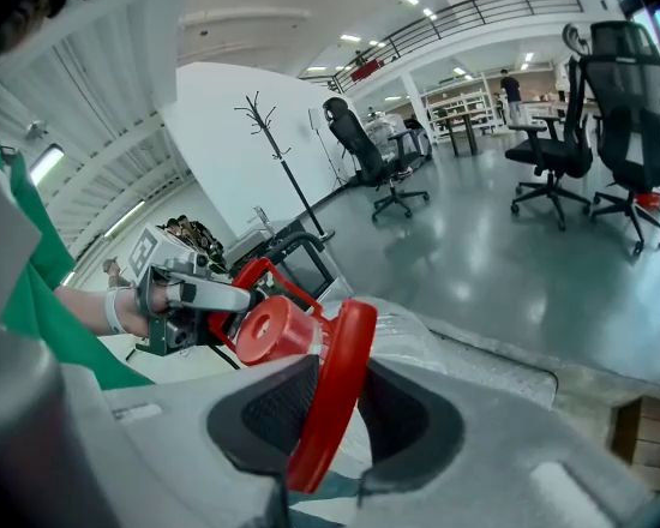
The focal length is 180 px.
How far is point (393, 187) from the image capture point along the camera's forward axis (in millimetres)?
1698

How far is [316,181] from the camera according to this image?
10.925 ft

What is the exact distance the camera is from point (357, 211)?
2282 millimetres

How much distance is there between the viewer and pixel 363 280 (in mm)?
1196

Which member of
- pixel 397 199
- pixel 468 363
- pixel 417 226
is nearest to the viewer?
pixel 468 363

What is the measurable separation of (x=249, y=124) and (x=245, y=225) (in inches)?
57.91

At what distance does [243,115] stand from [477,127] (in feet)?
17.21

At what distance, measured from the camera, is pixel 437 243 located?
1111 mm

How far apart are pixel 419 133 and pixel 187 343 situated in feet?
13.06

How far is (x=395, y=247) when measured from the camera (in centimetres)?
130.3

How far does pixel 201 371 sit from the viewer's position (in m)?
1.61

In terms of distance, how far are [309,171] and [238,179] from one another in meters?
1.49

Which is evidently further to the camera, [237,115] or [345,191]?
[345,191]

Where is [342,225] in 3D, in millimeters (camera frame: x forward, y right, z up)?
(2154, 150, 470)

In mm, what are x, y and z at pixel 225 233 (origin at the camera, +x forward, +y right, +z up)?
(4476, -2802, 815)

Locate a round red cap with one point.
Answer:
(271, 329)

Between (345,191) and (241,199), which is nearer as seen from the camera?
(241,199)

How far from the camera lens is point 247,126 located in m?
2.10
